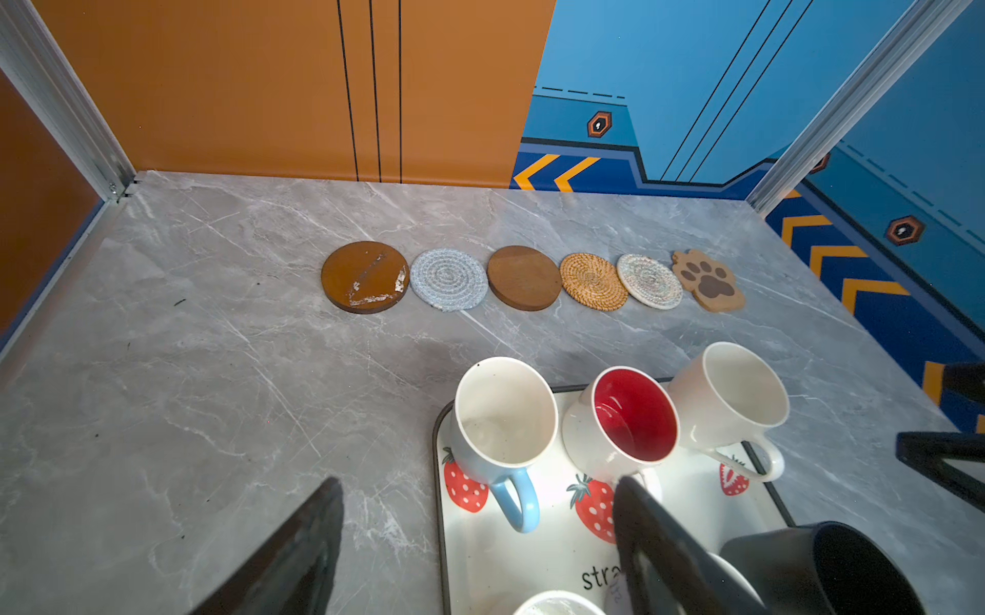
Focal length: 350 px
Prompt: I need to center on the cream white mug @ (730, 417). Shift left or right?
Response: Right

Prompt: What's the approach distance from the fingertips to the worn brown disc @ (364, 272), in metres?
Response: 0.356 metres

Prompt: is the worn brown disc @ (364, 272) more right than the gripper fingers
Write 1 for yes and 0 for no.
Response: 0

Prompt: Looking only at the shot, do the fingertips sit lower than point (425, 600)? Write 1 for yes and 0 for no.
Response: 0

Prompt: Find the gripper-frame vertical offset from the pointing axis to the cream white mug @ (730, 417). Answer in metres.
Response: Down by 0.139 metres

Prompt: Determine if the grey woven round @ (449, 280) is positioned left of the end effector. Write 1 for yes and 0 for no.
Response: 1

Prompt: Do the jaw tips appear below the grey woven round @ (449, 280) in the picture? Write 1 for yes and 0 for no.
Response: 1

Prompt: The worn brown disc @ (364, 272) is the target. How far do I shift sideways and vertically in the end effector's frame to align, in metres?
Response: Left by 0.145 metres; down by 0.082 metres

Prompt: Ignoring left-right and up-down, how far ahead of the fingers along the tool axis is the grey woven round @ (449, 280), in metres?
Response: 0.372 metres

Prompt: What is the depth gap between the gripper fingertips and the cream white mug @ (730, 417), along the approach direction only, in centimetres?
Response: 16.9 centimetres

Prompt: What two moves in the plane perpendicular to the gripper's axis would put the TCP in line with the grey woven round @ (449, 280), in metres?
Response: Left by 0.037 metres; down by 0.100 metres

